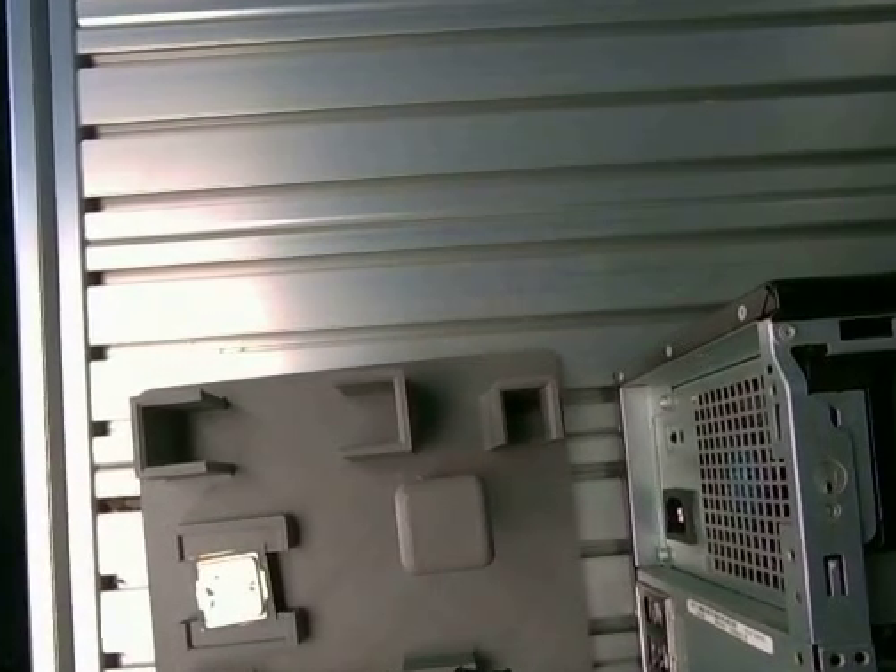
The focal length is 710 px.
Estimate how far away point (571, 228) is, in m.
0.37
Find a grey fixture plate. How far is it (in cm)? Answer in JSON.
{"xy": [461, 621], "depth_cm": 35.4}
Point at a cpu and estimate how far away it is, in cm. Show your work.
Position in the image: (230, 589)
Edge pixels: (197, 594), (269, 583)
Apparent size = sqrt((269 - 197)**2 + (594 - 583)**2) = 73 px
True size ~ 3.5 cm
Distance = focal length * true size / apparent size = 710 * 3.5 / 73 = 34.0 cm
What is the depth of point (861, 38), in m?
0.38
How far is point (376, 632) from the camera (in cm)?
35.3
